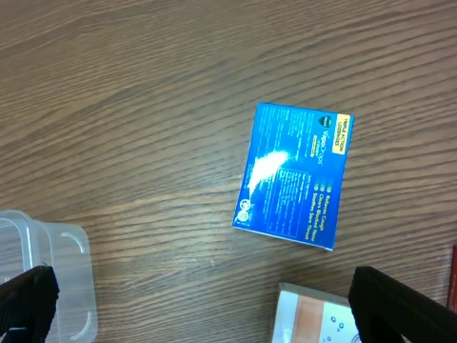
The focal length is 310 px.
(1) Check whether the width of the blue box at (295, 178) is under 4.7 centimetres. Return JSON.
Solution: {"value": false}
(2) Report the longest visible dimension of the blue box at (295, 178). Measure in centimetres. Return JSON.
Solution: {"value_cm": 11.3}
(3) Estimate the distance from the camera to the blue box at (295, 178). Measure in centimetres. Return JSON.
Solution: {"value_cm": 25.9}
